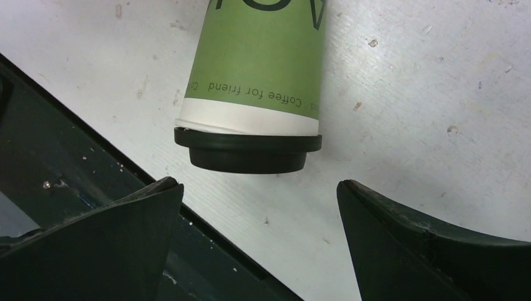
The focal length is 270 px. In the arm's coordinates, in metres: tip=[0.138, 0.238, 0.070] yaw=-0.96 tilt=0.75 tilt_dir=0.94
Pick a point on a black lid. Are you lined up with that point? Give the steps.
Black lid: at (238, 153)
Spot straight below the gripper: (284, 159)
Offset right in the picture ~ -0.005 m
Offset up in the picture ~ 0.018 m
Picture right, in the arm's axes = (cos(yaw), sin(yaw)) = (cos(-0.96), sin(-0.96)) = (0.574, -0.819)
Picture up, in the arm's axes = (-sin(yaw), cos(yaw)) = (0.819, 0.574)
Move = offset right * picture right + offset up * picture up = -0.005 * (0.574, -0.819) + 0.018 * (0.819, 0.574) = (0.012, 0.014) m
New position = tip + move = (0.138, 0.238) + (0.012, 0.014) = (0.150, 0.252) m
Distance to move = sqrt(0.012**2 + 0.014**2) = 0.018 m
Lined up (within 0.02 m)? 0.018 < 0.02, so yes
